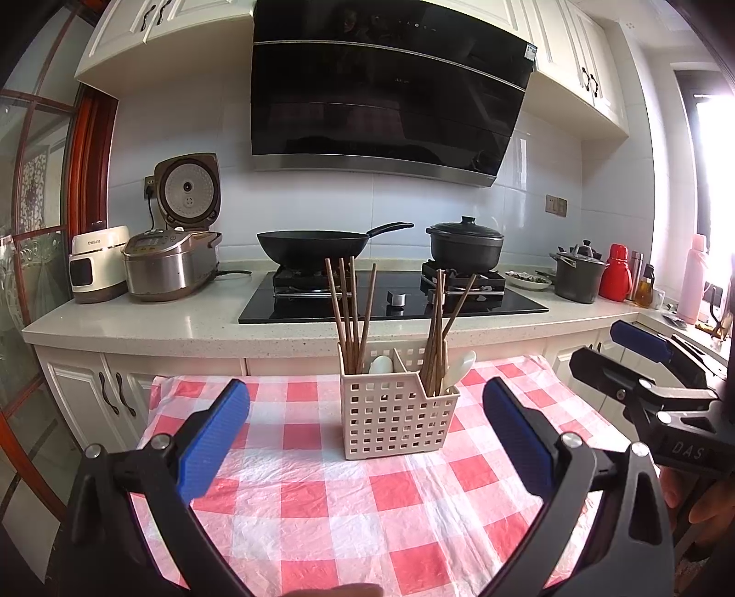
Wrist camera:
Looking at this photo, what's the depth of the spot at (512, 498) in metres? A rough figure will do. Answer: 0.26 m.
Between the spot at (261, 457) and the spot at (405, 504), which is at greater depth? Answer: The spot at (261, 457).
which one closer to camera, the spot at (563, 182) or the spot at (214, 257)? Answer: The spot at (214, 257).
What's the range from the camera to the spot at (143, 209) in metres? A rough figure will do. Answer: 0.84 m.
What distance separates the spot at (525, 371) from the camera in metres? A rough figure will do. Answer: 0.56 m.
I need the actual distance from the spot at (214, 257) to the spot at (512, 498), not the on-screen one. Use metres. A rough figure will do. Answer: 0.94 m.
